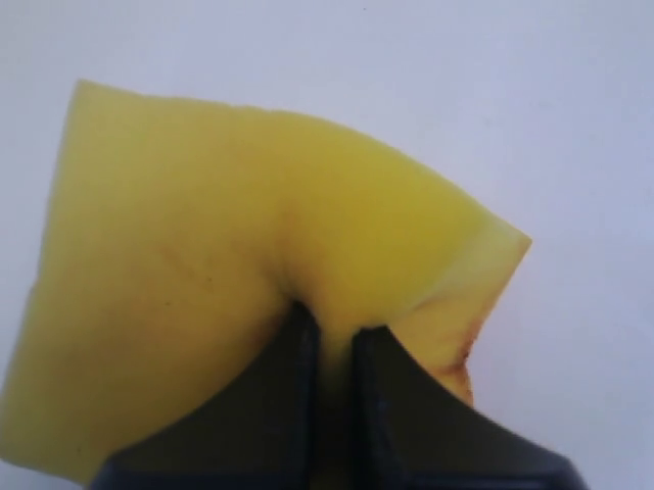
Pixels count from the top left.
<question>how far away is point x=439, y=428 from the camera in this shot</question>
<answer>About 6.6 centimeters from the camera.</answer>
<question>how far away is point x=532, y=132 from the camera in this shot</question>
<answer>About 15.6 centimeters from the camera.</answer>
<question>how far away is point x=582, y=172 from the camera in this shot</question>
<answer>About 15.0 centimeters from the camera.</answer>
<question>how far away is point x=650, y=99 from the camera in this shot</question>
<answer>About 14.7 centimeters from the camera.</answer>
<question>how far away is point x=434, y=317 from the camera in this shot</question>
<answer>About 13.6 centimeters from the camera.</answer>
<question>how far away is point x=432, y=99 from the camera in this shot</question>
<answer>About 16.8 centimeters from the camera.</answer>
